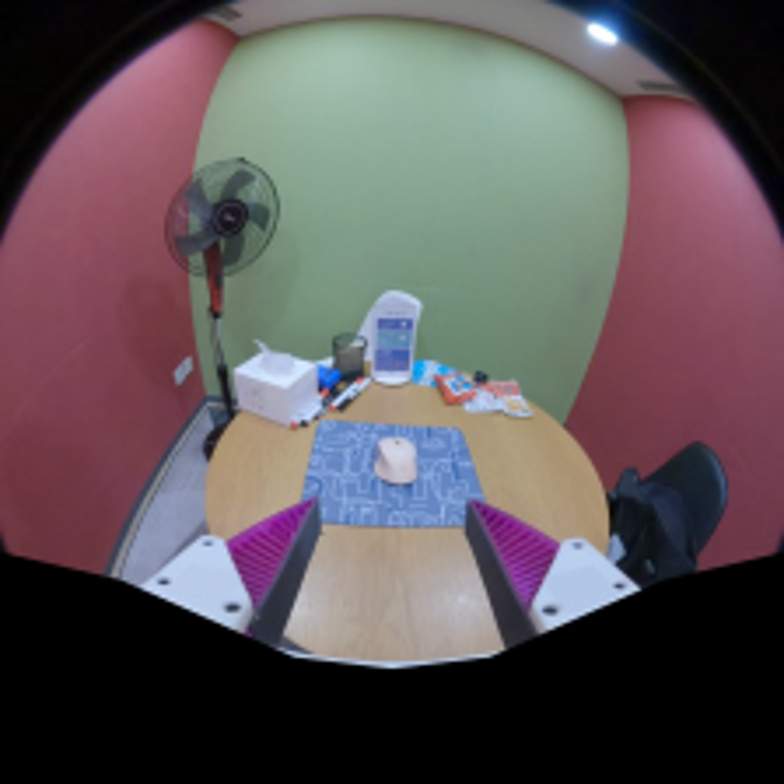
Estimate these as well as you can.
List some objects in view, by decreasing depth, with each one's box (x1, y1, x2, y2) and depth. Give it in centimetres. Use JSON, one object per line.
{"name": "red snack packet", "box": [483, 382, 522, 399], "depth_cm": 80.6}
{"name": "black standing fan", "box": [164, 158, 280, 458], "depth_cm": 76.2}
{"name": "red snack packet", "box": [434, 374, 476, 406], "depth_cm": 74.8}
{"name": "white electronic device", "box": [360, 290, 424, 385], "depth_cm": 72.4}
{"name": "marker pen", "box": [298, 402, 322, 427], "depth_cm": 61.6}
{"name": "white tissue box", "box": [234, 357, 318, 427], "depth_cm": 56.2}
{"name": "blue patterned mat", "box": [301, 420, 483, 528], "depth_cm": 50.1}
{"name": "white computer mouse", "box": [374, 438, 416, 483], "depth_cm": 49.5}

